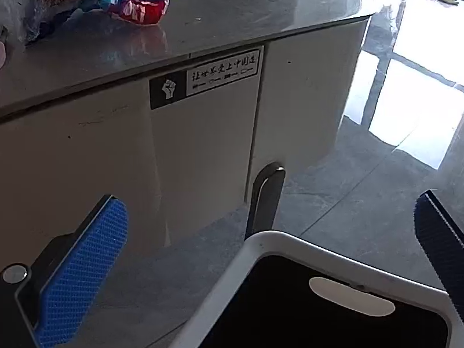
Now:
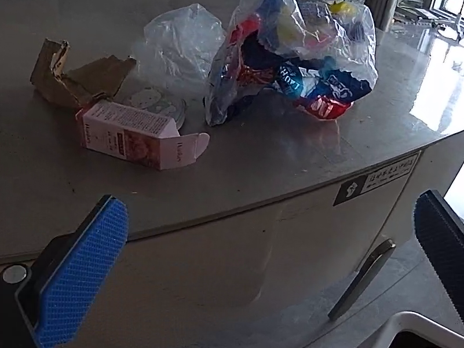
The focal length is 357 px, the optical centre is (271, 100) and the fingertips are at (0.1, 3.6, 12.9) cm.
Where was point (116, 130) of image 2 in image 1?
out of view
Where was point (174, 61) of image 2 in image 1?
out of view
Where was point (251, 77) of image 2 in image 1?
out of view
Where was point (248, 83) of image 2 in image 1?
[61, 1]
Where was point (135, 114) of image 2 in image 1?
out of view
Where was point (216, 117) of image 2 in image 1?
[29, 35]
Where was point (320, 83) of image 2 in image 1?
out of view
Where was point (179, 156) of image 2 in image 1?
out of view
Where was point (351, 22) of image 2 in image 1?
out of view
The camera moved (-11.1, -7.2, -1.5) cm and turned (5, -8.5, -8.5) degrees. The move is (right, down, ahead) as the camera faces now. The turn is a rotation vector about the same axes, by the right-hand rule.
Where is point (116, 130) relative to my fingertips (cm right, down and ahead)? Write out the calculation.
Same point in image 1: out of view, so can't triangulate
Depth by eye ~ 22.5 cm
Right of the camera ~ -10.5 cm
Down from the camera ~ 2.1 cm
Offset = (right, down, depth) - fingertips = (-10.5, 2.1, 22.5) - (0.1, 3.6, 12.9) = (-10.6, -1.5, 9.6) cm
Would the fingertips close on that exact spot? no
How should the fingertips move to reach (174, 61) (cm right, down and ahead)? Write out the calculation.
Same point in image 1: out of view, so can't triangulate
Depth by eye ~ 32.2 cm
Right of the camera ~ -9.0 cm
Down from the camera ~ -3.6 cm
Offset = (right, down, depth) - fingertips = (-9.0, -3.6, 32.2) - (0.1, 3.6, 12.9) = (-9.1, -7.2, 19.3) cm
Would the fingertips close on that exact spot? no
